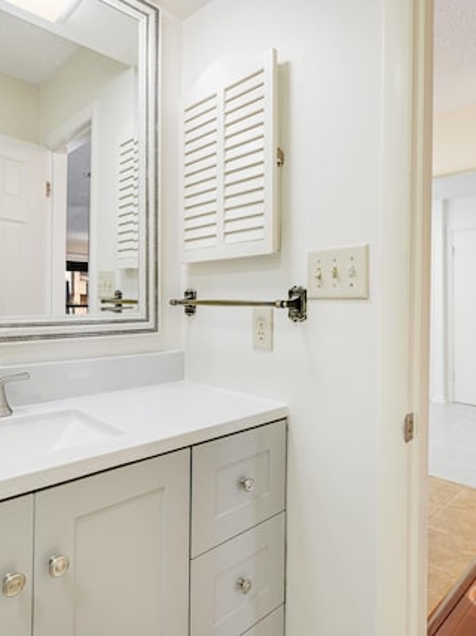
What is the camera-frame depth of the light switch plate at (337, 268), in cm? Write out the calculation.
Opposite edges: (307, 271), (369, 271)
Real size across the view ≈ 16.1 cm
Size in the image = 369 - 307 = 62 px
Focal length ≈ 420 px
Distance from the camera = focal length * real size / size in the image = 420 * 16.1 / 62 = 109.1 cm
